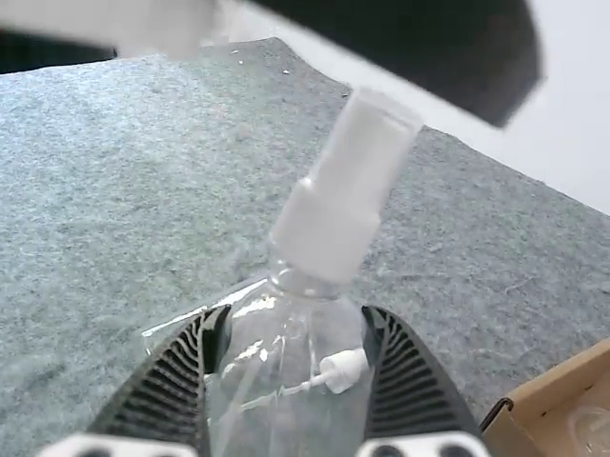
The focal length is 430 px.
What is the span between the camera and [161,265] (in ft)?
0.961

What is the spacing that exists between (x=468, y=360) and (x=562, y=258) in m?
0.144

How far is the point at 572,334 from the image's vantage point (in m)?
0.282

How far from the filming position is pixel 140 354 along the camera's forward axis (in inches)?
9.50

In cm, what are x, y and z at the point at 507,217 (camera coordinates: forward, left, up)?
(37.7, -17.9, 0.7)

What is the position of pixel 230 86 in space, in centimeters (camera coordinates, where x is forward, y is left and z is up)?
(50.8, 8.3, 16.4)

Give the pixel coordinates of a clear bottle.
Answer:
(286, 372)

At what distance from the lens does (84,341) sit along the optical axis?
24.5cm

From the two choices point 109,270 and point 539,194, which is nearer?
point 109,270

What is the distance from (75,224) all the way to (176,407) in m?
0.269

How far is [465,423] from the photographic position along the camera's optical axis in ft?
0.264

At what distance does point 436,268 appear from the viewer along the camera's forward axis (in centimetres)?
32.0

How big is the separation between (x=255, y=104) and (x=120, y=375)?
332 millimetres

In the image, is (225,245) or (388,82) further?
(388,82)

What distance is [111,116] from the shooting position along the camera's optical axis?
17.03 inches

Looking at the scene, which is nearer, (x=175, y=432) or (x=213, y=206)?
(x=175, y=432)

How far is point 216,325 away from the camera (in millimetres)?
117

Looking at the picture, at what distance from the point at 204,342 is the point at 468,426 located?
0.064 m
